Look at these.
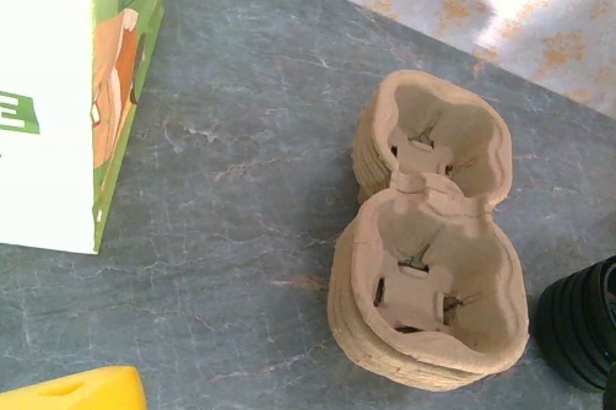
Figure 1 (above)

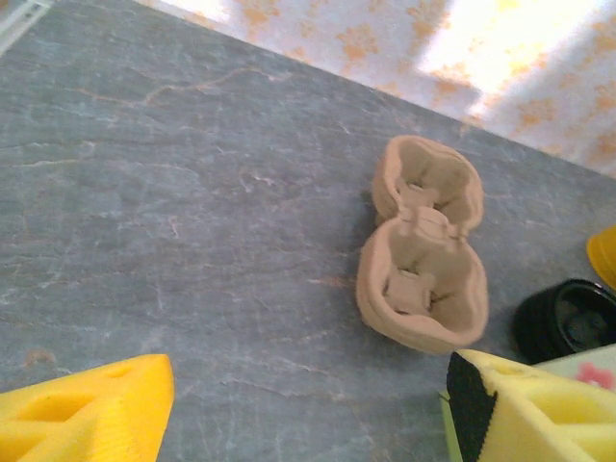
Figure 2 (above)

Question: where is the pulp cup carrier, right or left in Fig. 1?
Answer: Right.

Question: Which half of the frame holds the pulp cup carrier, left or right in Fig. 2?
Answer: Right.

